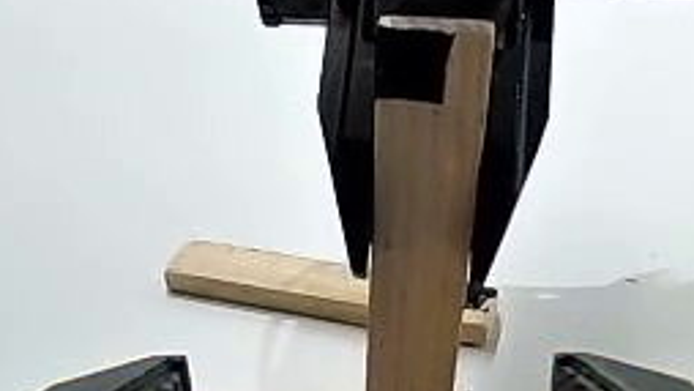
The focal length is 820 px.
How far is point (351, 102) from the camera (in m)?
0.206
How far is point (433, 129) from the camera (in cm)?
18.6
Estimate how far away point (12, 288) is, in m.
0.341
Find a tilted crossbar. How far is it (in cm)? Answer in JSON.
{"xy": [427, 255], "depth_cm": 20.0}
